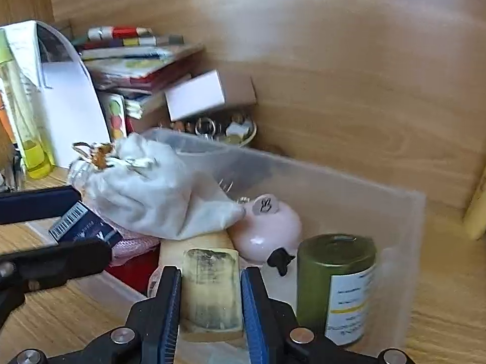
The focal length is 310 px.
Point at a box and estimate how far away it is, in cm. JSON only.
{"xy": [214, 90], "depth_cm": 28.8}
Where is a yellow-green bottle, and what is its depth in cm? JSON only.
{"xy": [33, 147], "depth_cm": 37.6}
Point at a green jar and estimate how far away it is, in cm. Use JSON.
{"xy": [336, 265], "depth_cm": 12.9}
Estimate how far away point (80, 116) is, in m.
0.330
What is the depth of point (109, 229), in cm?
15.1
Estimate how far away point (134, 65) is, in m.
0.288
